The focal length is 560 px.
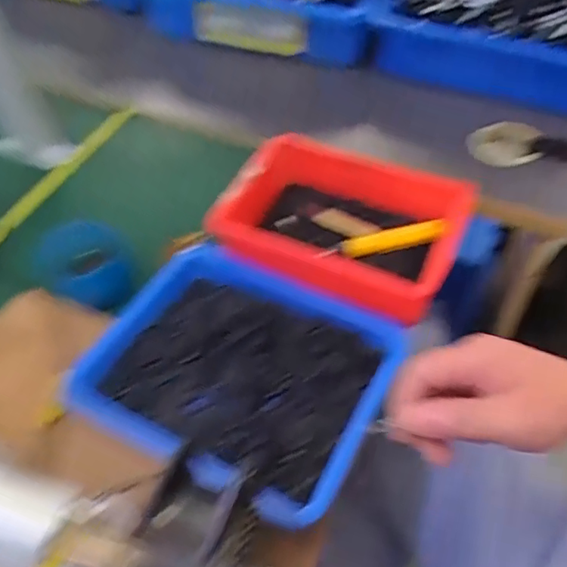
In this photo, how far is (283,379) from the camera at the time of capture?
430mm

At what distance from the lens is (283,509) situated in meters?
0.352

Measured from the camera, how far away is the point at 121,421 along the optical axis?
15.96 inches

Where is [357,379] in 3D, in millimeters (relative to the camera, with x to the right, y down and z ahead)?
(57, 74, 422)

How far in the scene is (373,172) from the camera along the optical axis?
504mm

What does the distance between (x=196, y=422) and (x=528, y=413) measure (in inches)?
9.13

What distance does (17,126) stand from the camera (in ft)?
1.979

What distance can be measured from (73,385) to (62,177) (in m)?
0.263

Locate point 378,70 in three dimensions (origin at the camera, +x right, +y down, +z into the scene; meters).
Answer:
(0.117, -0.260, 0.675)

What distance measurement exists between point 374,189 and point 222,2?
371 millimetres

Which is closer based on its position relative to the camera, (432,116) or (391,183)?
(391,183)

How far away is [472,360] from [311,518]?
0.141 meters

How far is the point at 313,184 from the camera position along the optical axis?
0.535 metres

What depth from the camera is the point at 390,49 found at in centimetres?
63.9

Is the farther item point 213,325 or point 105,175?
point 105,175

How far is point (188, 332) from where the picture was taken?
460 mm

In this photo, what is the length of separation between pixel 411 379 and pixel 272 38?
54.9cm

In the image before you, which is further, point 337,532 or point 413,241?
point 337,532

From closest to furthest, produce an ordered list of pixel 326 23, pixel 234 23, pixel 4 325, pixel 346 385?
1. pixel 346 385
2. pixel 4 325
3. pixel 326 23
4. pixel 234 23

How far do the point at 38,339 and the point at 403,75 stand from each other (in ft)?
1.608

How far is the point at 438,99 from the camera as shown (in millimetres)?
657

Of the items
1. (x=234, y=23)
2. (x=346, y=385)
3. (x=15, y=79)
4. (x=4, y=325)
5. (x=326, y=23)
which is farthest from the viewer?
(x=234, y=23)

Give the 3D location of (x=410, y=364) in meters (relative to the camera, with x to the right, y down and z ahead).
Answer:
(0.080, 0.052, 0.344)
